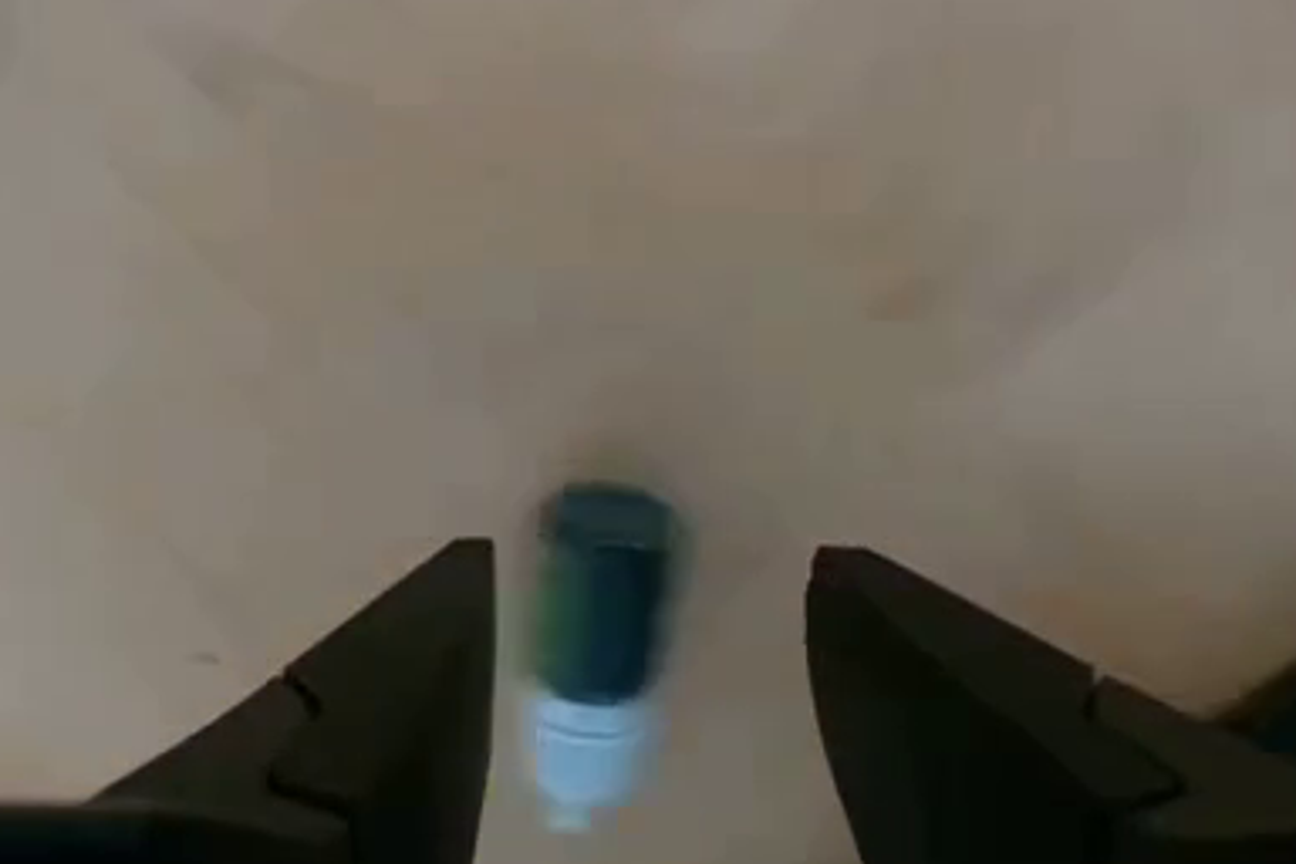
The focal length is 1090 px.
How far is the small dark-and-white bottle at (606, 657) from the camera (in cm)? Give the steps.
Physical span ≈ 1.8 cm
Opposite edges: (532, 652), (660, 662)
Span in pixels = √((660 - 532)² + (662 - 652)²) = 128 px
Distance from the camera = focal length · physical span / span in pixels = 1090 · 1.8 / 128 = 15.3 cm
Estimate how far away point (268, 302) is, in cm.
14.7
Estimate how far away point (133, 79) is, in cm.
13.7
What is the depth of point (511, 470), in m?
0.154
